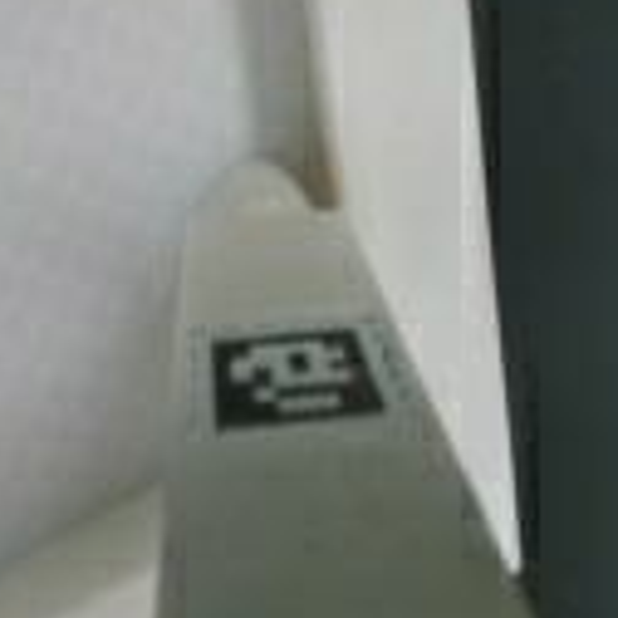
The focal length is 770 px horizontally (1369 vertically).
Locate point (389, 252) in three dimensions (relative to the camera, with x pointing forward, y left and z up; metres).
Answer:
(0.161, -0.017, 0.006)

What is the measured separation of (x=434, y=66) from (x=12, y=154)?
3.55 inches

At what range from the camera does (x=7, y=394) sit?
175mm

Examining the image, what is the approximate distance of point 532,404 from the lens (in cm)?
19.7

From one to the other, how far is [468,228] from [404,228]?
1.3cm

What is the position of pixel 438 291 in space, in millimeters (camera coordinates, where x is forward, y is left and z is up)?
(164, -27, 2)

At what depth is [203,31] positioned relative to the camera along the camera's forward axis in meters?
0.170

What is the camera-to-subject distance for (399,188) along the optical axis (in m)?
0.159

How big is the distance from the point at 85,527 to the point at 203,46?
68 millimetres

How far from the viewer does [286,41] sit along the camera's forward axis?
6.80 inches

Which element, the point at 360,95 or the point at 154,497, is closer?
the point at 360,95

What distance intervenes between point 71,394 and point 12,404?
0.013 metres

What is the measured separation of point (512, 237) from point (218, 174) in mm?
71

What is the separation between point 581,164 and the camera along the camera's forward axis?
18.9cm

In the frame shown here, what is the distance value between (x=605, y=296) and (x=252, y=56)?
9.3 cm

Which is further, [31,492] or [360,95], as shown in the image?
[31,492]

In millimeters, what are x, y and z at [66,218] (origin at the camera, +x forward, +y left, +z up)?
(171, 54, 11)

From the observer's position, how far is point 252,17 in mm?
171

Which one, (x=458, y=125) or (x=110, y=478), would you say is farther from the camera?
(x=110, y=478)

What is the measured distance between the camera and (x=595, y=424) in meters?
0.201

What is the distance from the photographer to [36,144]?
0.168 m
